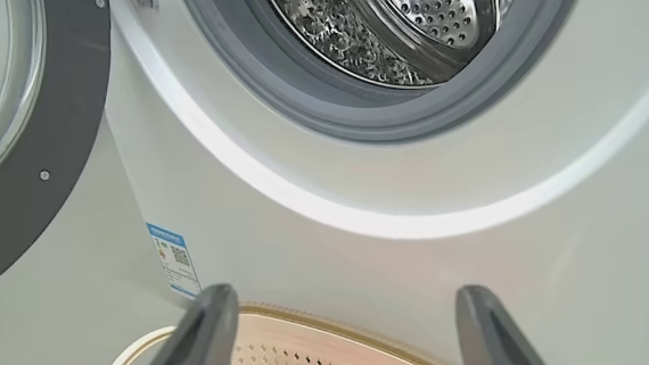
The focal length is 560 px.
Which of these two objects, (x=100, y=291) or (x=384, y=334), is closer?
(x=384, y=334)

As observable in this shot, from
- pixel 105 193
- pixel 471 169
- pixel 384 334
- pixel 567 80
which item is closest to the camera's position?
pixel 567 80

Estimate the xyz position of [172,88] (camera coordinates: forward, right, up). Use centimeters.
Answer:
(51.9, -13.7, 8.4)

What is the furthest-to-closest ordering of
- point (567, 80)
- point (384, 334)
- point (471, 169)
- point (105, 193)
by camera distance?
point (105, 193) → point (384, 334) → point (471, 169) → point (567, 80)

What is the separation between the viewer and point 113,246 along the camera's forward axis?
833 millimetres

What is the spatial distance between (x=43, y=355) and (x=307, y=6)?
524 millimetres

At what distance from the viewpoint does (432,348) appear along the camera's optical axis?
48.2cm

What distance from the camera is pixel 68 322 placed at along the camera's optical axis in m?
0.71

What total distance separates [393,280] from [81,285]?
1.630 ft

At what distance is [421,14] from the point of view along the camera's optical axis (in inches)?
28.81

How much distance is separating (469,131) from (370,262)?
14.5 cm

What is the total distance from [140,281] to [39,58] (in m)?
0.41

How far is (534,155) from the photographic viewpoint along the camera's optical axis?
36.3cm

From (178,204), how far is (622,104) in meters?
0.42

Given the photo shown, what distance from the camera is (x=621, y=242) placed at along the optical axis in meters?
0.34

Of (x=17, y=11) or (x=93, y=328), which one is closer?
(x=17, y=11)

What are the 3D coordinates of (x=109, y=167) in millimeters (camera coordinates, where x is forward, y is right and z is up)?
(1032, -391, 26)

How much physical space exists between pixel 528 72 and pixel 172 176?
36.1 cm

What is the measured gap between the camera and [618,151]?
0.32 m

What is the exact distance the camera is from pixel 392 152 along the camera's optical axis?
1.409 ft

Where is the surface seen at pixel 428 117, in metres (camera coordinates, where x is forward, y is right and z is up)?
(0.393, 0.071, 0.044)

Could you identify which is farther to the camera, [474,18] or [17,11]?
[474,18]

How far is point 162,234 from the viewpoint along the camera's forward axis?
0.64m
